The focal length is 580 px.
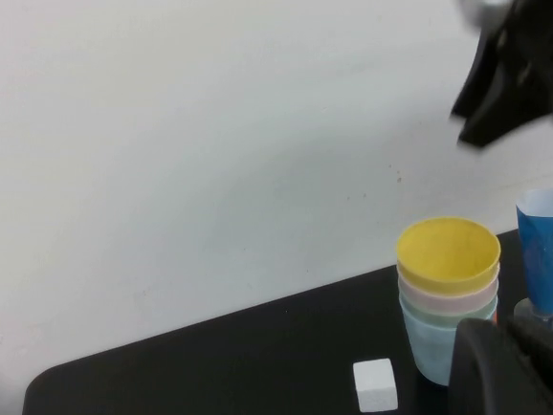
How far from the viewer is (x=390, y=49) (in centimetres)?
60.1

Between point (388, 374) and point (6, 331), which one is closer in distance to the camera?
point (388, 374)

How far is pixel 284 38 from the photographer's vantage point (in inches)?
22.24

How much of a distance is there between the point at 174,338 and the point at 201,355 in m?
0.05

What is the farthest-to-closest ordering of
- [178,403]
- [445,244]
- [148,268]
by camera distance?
[148,268], [178,403], [445,244]

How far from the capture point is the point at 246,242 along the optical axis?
0.65 m

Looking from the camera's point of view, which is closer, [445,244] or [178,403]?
[445,244]

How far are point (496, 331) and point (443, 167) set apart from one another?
60.3cm

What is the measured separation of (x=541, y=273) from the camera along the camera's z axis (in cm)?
54.7

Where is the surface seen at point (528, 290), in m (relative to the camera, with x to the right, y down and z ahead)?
(0.249, 0.082, 0.579)

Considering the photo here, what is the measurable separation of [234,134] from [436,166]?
0.25m

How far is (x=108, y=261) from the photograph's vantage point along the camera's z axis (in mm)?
613

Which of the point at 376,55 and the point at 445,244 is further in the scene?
the point at 376,55

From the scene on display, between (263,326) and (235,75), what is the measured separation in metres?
0.28

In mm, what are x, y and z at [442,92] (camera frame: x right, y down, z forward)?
(181, -126, 639)

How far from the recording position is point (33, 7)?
49.4 cm

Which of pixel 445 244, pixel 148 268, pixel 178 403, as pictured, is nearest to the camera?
pixel 445 244

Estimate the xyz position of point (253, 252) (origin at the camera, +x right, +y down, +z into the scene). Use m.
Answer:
(-0.027, 0.052, 0.660)

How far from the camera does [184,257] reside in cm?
63.7

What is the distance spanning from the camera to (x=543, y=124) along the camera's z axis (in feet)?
2.29

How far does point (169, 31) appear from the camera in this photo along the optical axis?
1.746 feet

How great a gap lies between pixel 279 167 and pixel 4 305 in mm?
318

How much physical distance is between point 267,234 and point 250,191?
0.06 m
